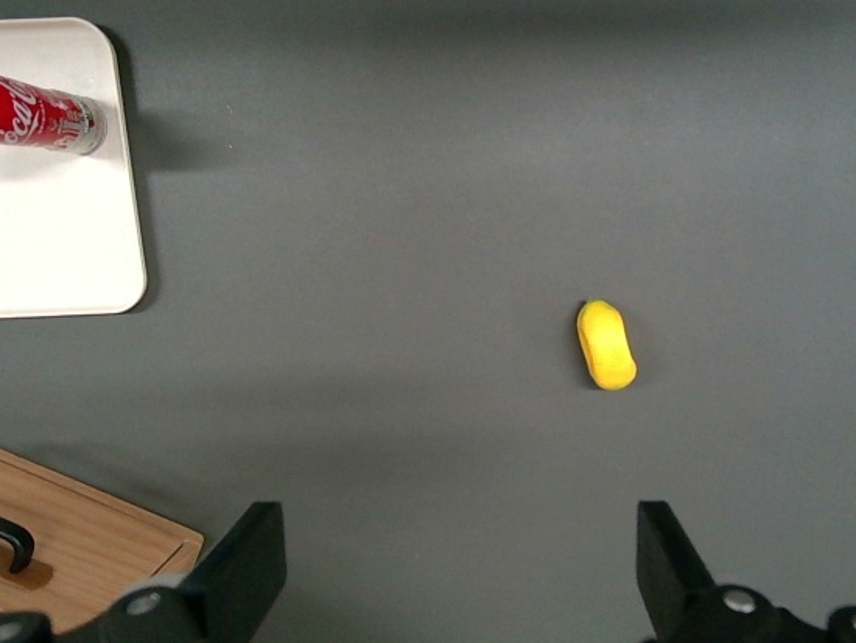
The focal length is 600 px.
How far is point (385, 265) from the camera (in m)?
0.572
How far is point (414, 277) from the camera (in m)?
0.574
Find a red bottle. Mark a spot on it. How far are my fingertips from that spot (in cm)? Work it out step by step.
Where the fingertips would meet: pixel (453, 513), depth ≈ 15.5 cm
Red bottle: pixel (25, 115), depth ≈ 45.7 cm
Forward = object depth − fingertip depth = 45.7 − 15.5 = 30.2 cm
Right of the fingertips ≈ -34.9 cm
Down from the fingertips ≈ -20.1 cm
Straight-line distance = √(forward² + right² + down²) = √(30.2² + (-34.9)² + (-20.1)²) = 50.3 cm
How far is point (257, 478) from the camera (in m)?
0.605
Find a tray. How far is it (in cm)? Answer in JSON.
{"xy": [64, 237], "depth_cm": 56.5}
